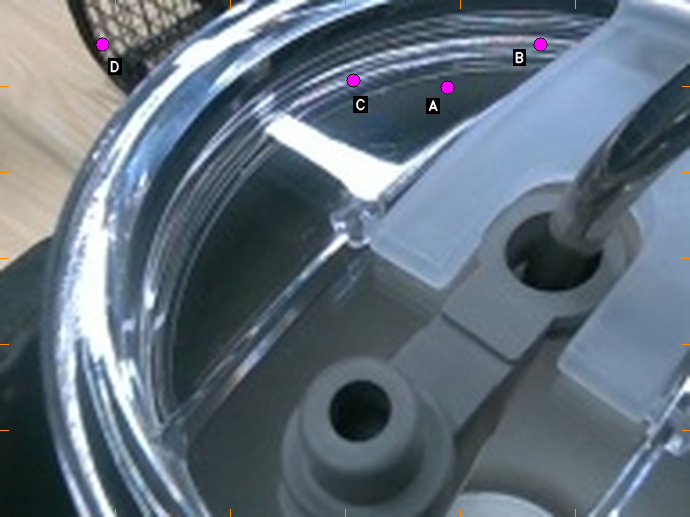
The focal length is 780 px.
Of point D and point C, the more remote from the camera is point D.
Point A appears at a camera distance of 99 mm.
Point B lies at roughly 100 mm from the camera.
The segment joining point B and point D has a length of 384 mm.
